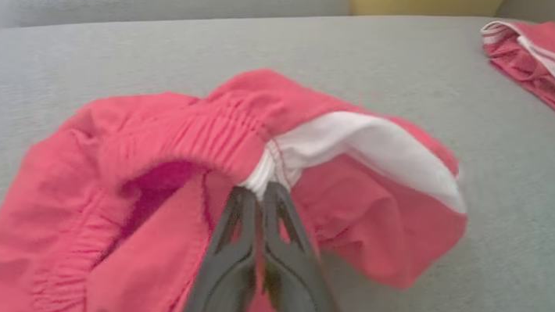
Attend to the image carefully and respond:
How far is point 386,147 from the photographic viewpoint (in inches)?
5.26

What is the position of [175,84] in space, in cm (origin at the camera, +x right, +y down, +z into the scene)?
(-8.6, -6.1, 31.9)

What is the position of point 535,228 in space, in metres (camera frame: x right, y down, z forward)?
(0.195, 0.055, 0.292)

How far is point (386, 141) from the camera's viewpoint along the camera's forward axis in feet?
0.435

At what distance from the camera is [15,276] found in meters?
0.126

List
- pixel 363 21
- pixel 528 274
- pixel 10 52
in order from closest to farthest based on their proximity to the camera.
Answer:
pixel 528 274 < pixel 10 52 < pixel 363 21

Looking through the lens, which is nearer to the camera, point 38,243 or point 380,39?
point 38,243

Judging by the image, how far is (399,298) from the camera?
0.755 ft

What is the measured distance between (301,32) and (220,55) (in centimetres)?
11.5

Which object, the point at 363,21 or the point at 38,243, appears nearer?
the point at 38,243

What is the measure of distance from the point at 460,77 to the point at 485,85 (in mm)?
27

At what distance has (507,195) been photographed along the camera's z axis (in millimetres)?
307

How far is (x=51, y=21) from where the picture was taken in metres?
0.493

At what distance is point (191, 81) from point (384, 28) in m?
0.280

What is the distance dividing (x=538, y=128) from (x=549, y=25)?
0.201 m

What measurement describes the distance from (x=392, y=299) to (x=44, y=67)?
0.320 meters

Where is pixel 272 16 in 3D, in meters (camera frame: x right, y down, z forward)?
(-0.008, -0.229, 0.628)

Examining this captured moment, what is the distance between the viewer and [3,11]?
0.507 metres

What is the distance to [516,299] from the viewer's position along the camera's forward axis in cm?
24.9

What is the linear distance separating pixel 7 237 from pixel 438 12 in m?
0.779

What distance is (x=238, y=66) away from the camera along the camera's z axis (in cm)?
35.5

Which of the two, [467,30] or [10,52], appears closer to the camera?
[10,52]

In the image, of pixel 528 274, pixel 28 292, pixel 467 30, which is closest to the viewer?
pixel 28 292
